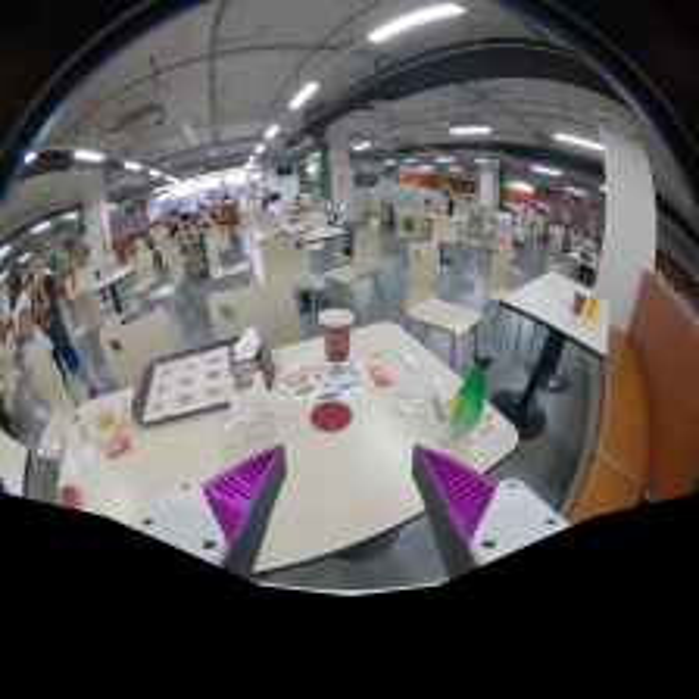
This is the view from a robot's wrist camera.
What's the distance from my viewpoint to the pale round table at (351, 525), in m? about 0.371 m
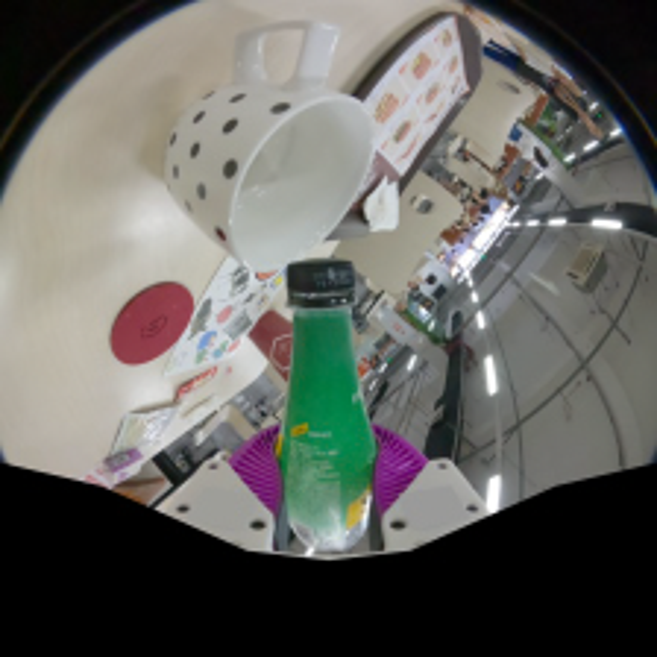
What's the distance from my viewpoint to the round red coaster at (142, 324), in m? about 0.163 m
